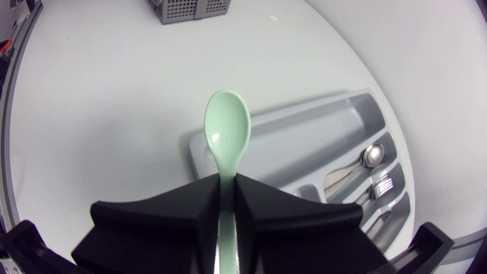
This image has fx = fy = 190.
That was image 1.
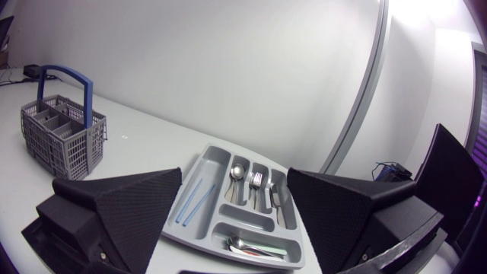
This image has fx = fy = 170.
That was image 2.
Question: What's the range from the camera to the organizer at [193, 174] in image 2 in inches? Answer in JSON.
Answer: {"result_in": 15.8}

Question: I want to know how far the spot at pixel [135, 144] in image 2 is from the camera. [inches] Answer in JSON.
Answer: {"result_in": 18.4}

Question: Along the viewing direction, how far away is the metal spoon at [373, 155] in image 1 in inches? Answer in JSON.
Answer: {"result_in": 11.4}

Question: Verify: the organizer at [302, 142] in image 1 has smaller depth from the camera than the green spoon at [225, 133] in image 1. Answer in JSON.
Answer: {"result": false}

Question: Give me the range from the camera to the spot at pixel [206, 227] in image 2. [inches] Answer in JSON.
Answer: {"result_in": 11.4}

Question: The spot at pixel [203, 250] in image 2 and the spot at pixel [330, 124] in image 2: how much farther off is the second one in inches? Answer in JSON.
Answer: {"result_in": 24.2}

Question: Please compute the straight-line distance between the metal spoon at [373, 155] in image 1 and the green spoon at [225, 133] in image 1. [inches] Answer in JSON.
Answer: {"result_in": 12.8}

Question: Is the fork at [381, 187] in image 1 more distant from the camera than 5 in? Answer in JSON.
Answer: {"result": true}

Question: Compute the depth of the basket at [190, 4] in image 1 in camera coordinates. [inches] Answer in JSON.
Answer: {"result_in": 10.0}

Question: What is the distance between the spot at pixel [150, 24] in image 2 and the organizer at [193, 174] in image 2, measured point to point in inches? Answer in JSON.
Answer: {"result_in": 26.3}

